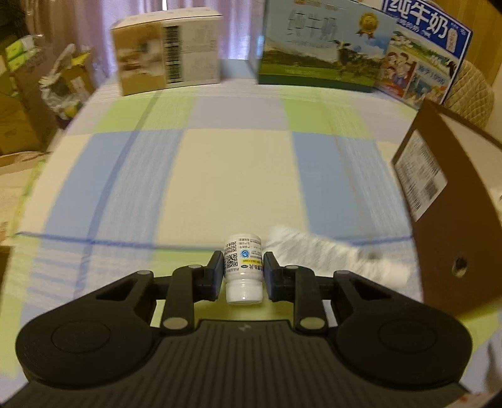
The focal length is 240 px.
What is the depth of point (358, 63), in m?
0.378
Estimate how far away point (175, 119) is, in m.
0.317
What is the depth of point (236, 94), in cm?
37.1
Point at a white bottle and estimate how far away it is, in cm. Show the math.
Position in the image: (243, 248)
Opposite edges: (241, 233), (245, 304)
Span in pixels = sqrt((245 - 241)^2 + (304 - 233)^2) = 71 px
True span ≈ 4.5 cm
Depth = focal length * true span / span in pixels = 240 * 4.5 / 71 = 15.2 cm
